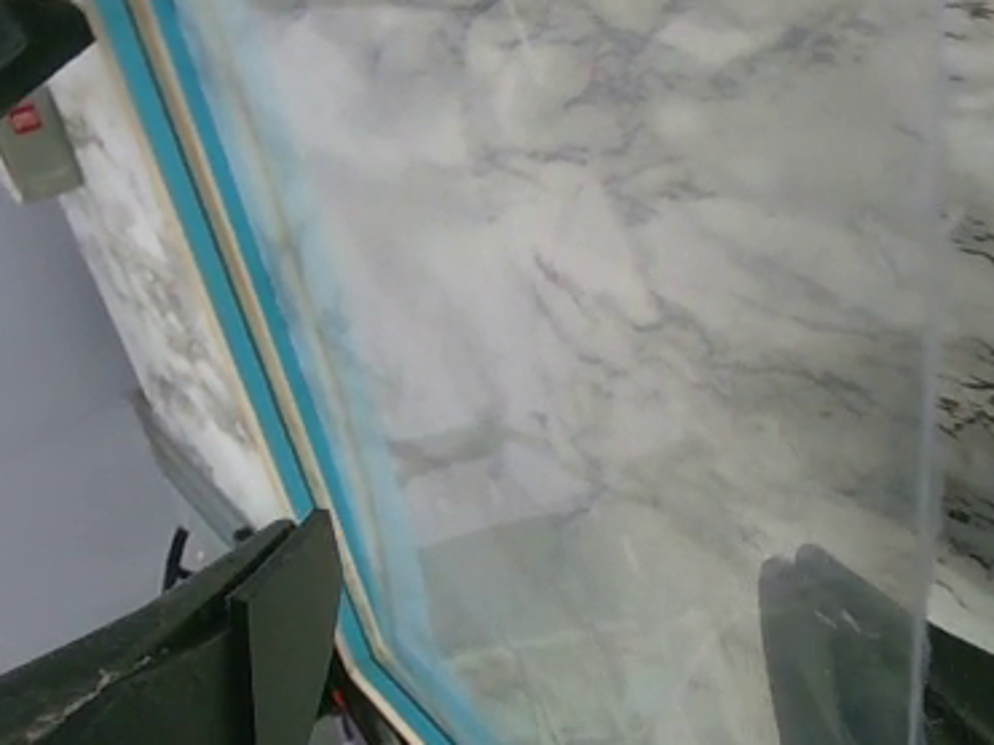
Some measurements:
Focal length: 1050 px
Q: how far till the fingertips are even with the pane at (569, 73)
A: Moving straight along its axis, the tool tip reaches the level of the pane at (569, 73) after 7.1 centimeters.
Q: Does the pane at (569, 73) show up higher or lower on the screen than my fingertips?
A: The pane at (569, 73) is higher in the photo.
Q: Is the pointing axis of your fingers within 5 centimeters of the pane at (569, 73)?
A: yes
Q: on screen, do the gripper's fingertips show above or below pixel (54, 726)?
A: The gripper's fingertips appear above pixel (54, 726) in the frame.
